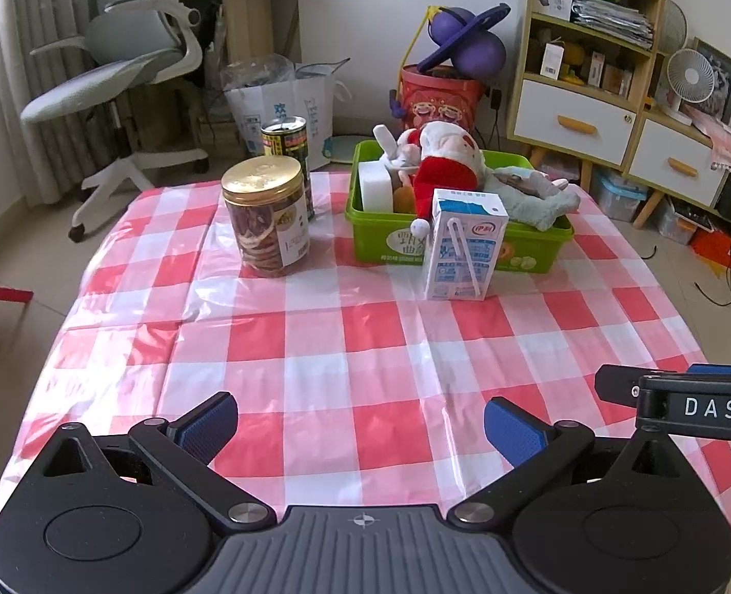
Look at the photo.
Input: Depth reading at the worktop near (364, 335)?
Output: 35.0 cm
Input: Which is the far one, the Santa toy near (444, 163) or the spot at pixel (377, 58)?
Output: The spot at pixel (377, 58)
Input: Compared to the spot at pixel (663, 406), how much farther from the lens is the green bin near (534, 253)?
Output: 29.5 cm
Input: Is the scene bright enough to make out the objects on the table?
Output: Yes, it is well lit
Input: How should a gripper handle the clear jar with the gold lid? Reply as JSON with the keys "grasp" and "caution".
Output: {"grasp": "close the jaws around the sides of the jar body", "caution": "keep it upright and do not lift it by the lid"}
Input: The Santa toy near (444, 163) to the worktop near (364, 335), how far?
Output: 18.6 cm
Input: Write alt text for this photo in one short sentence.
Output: A black gripper faces a table with a checked cover, holding a jar, a can, a carton and a basket of soft toys.
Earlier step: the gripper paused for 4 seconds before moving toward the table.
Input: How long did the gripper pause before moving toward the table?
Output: 4 seconds
